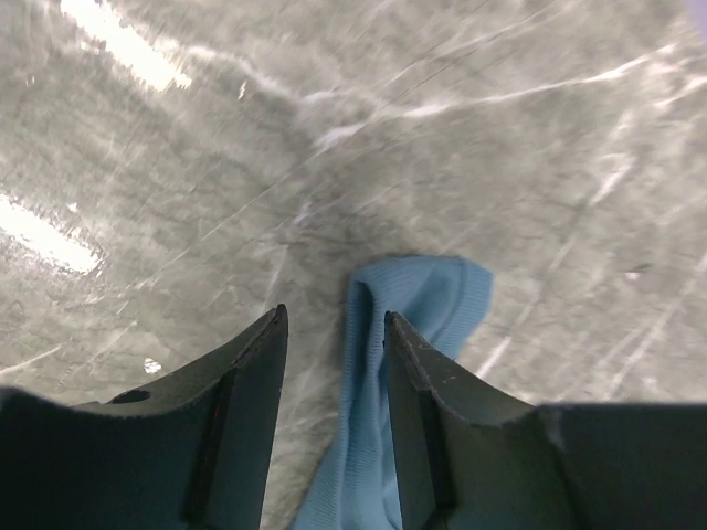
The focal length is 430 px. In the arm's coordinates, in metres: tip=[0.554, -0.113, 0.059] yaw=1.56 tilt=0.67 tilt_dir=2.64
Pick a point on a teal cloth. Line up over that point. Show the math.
Teal cloth: at (440, 293)
Spot straight below the gripper: (306, 282)
Error right in the picture: about 0.062 m
Error up in the picture: about -0.009 m
Picture right, in the arm's axes = (cos(yaw), sin(yaw)) = (cos(1.56), sin(1.56)) = (0.011, 1.000)
Picture up, in the arm's axes = (-sin(yaw), cos(yaw)) = (-1.000, 0.011)
Move = error right * picture right + error up * picture up = 0.062 * (0.011, 1.000) + (-0.009) * (-1.000, 0.011) = (0.010, 0.062) m
Goal = tip + move = (0.554, -0.113) + (0.010, 0.062) = (0.564, -0.051) m
Length of the move = sqrt(0.010^2 + 0.062^2) = 0.063 m
Lined up before moving (within 0.02 m)? 0.063 >= 0.02, so no
